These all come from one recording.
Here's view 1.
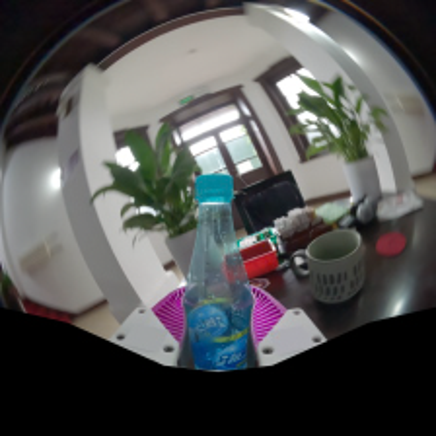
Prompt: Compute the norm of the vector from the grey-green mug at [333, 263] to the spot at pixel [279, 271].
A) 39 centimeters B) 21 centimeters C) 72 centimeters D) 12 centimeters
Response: B)

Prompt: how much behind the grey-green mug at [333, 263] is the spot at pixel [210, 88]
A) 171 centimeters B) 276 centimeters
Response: B)

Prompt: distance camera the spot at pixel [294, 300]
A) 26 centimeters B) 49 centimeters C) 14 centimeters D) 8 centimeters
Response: A)

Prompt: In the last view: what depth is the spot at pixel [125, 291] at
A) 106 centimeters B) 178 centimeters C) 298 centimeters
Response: A)

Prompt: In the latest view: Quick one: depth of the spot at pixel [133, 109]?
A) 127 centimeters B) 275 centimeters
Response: B)

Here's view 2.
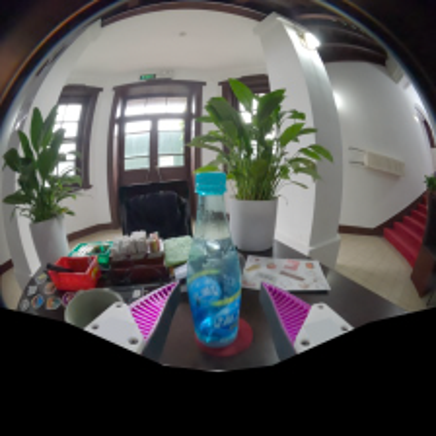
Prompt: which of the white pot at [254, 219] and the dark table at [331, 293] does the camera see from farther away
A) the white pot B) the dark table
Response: A)

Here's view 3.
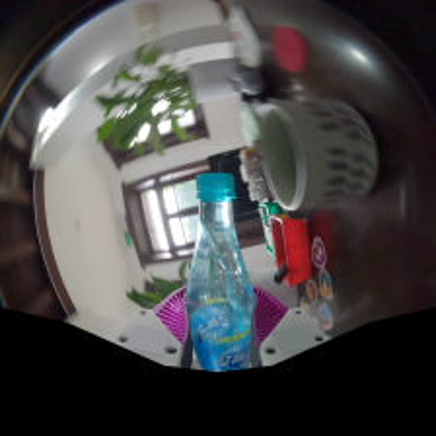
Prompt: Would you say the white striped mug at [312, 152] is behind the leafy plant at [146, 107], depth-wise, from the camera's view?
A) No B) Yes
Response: A)

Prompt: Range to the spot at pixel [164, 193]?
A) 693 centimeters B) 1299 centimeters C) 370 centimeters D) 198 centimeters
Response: C)

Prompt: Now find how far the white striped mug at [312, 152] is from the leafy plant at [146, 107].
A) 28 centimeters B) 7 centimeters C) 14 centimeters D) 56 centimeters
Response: D)

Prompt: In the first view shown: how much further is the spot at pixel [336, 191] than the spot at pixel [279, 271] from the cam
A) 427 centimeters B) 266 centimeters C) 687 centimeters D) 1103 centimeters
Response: B)

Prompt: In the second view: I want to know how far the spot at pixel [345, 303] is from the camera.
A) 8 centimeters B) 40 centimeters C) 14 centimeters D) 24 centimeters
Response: D)

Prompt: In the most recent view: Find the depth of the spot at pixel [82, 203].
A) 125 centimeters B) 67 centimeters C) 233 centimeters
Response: C)

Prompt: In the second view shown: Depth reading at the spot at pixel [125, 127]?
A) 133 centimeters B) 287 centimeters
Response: B)

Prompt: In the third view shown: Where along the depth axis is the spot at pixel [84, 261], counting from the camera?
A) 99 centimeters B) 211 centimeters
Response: B)

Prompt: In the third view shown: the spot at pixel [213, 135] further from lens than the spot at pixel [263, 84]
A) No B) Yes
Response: B)

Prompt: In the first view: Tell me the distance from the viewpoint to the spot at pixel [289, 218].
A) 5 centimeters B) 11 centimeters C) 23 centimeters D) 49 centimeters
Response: D)

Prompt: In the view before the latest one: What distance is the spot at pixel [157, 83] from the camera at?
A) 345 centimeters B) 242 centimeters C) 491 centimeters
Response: B)

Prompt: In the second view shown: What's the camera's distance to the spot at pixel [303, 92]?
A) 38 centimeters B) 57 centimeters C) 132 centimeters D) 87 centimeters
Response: D)

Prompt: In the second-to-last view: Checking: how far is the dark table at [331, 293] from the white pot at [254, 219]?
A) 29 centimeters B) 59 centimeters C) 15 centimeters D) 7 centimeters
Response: A)

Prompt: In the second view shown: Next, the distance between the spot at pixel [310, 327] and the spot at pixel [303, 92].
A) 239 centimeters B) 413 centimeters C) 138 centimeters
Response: C)

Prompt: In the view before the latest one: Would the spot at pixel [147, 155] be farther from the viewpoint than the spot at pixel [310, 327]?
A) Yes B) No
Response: A)

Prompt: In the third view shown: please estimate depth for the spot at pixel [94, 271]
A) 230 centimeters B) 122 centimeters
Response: A)

